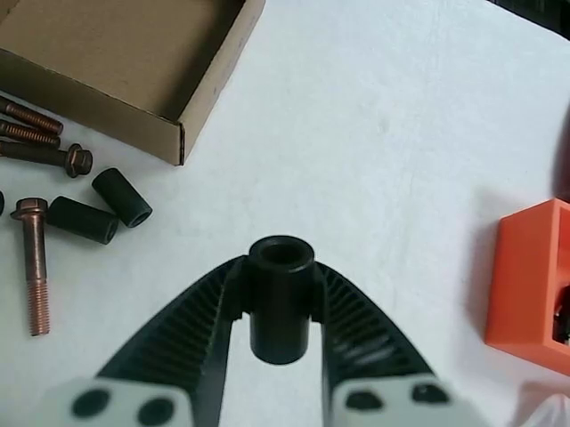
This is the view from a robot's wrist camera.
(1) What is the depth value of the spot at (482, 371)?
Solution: 27.0 cm
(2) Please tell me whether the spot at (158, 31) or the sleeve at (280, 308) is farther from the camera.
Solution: The spot at (158, 31)
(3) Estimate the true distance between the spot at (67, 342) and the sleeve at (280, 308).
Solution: 15.6 cm
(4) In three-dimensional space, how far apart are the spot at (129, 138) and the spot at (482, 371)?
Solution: 27.5 cm
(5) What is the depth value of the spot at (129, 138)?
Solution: 25.0 cm
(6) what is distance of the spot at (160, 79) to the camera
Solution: 27.7 cm
